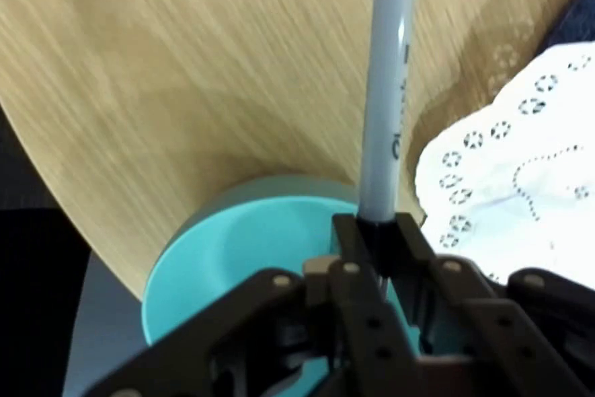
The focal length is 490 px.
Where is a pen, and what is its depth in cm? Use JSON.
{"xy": [386, 96], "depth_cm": 14.6}
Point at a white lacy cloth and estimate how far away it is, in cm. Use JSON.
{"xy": [574, 176], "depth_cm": 28.2}
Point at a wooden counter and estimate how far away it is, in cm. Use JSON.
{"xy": [150, 49], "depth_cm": 25.3}
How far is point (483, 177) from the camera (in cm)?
28.6
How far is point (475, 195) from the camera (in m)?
0.293
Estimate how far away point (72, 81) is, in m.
0.261
